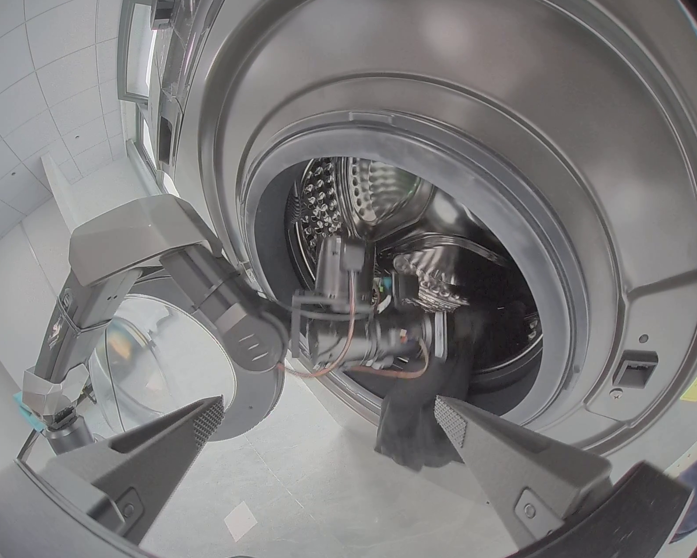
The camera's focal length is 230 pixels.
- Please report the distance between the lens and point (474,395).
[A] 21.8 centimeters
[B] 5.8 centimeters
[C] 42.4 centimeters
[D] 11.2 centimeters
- A
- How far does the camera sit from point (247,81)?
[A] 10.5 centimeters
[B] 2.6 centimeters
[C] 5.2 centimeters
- A
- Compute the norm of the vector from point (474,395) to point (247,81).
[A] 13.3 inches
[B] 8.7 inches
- A
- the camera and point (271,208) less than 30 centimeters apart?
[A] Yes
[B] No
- A
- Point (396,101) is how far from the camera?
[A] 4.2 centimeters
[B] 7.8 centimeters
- B
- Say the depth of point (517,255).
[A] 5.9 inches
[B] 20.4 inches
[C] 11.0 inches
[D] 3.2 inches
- D
